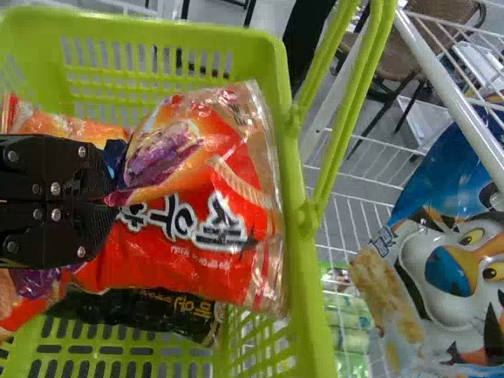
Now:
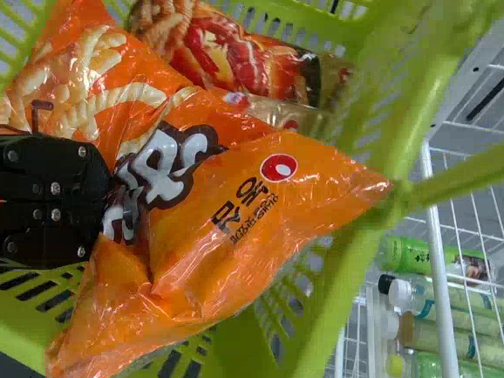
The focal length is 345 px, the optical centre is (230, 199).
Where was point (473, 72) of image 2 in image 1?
[316, 133]
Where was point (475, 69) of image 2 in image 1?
[317, 131]
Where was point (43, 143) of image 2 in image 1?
on the gripper
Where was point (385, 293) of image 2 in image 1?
hidden
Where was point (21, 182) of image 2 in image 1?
on the gripper
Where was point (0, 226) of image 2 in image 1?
on the gripper
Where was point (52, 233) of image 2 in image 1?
on the gripper
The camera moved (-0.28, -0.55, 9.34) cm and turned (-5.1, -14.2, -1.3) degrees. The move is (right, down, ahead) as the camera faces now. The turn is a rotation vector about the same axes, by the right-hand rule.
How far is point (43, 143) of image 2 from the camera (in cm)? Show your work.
Same point in image 1: it moves with the camera, so can't triangulate
Estimated depth ≈ 13.2 cm
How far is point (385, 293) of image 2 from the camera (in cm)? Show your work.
Same point in image 1: hidden, so can't triangulate
Estimated depth ≈ 59.0 cm
